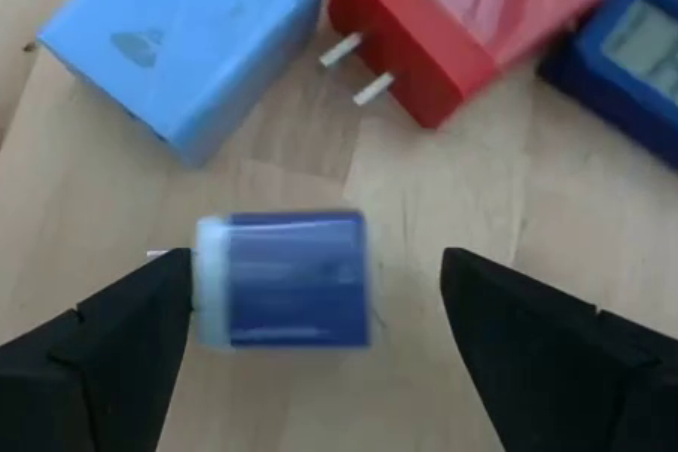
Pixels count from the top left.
Prompt: Compared with the spot now at the image centre, does the light-blue plug block located at column 180, row 23 slip out of the picture later or earlier when the camera turns left?
Response: later

Prompt: Seen from the camera, does reaching the small blue block located at column 282, row 280 from its left put the hand between the light-blue plug block located at column 180, row 23 and the small blue block located at column 282, row 280?
Response: yes

